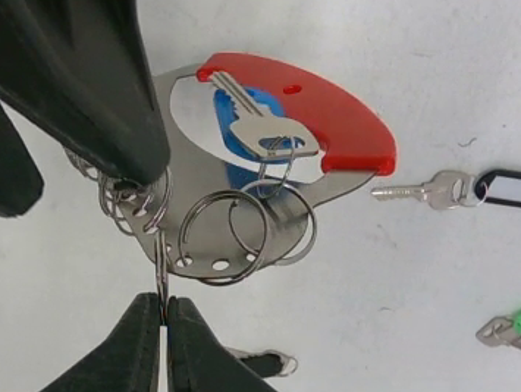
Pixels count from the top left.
Operator: Distance of the black-outlined tag near (501, 190) relative to point (476, 160) (mm)?
Robot: 23 millimetres
Operator: Distance of point (502, 100) relative to point (239, 251) (mm)?
Robot: 237 millimetres
Operator: Distance of point (450, 25) relative to point (70, 106) (mm)?
Robot: 261 millimetres
Operator: Distance of point (458, 91) relative to point (3, 81) (mm)?
Robot: 285 millimetres
Operator: What depth does the camera see the black-outlined tag near (501, 190) at (mm)?
Robot: 347 millimetres
Operator: What's the range from the camera to point (3, 81) (mm)?
Robot: 73 millimetres
Operator: So which is further, point (70, 106) or point (476, 160)?
Robot: point (476, 160)
Operator: Estimate depth: point (502, 100). Use mm.
Robot: 325 millimetres
